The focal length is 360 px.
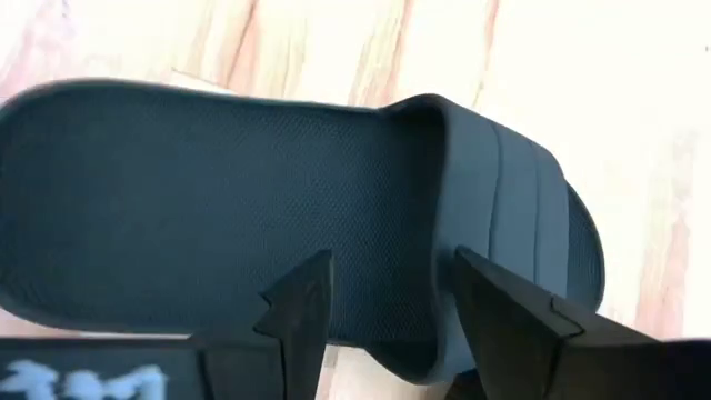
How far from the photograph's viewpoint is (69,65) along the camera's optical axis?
0.392ft

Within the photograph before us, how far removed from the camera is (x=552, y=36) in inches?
8.24

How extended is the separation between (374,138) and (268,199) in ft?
0.148

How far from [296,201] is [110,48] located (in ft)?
0.278

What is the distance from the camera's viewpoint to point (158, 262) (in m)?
0.107

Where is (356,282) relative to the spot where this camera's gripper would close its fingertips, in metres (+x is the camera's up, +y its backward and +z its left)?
(-0.009, -0.017, 0.011)

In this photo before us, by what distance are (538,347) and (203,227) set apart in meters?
0.096

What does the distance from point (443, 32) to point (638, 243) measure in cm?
17.8

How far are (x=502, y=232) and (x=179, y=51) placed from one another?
0.433ft

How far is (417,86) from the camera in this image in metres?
0.171

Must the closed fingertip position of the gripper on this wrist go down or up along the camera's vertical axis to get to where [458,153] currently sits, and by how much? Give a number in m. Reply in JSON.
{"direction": "up", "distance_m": 0.034}

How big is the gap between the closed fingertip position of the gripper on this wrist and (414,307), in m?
0.025

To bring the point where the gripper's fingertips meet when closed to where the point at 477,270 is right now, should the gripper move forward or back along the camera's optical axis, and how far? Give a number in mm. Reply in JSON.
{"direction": "back", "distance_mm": 22}

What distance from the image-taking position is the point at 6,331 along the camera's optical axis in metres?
0.108

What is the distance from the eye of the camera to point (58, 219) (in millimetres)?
98

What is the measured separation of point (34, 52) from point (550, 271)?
0.615ft

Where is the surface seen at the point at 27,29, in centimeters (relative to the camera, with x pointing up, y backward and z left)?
(5.6, -11.6, 10.7)

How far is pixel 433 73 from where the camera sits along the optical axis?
0.575 ft

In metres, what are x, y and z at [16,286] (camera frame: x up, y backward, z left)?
(-0.022, -0.094, 0.089)

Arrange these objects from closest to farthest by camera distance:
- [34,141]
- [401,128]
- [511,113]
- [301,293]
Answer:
[301,293]
[34,141]
[401,128]
[511,113]

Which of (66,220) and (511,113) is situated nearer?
(66,220)

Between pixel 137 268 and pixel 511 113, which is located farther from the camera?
pixel 511 113

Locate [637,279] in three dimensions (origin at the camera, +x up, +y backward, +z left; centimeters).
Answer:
(-4.7, -21.9, -17.3)

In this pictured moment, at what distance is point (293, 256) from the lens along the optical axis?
0.121 m

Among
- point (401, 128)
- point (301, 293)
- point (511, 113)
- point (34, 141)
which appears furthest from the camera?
point (511, 113)

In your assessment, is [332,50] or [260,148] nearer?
[260,148]

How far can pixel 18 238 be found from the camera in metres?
0.094
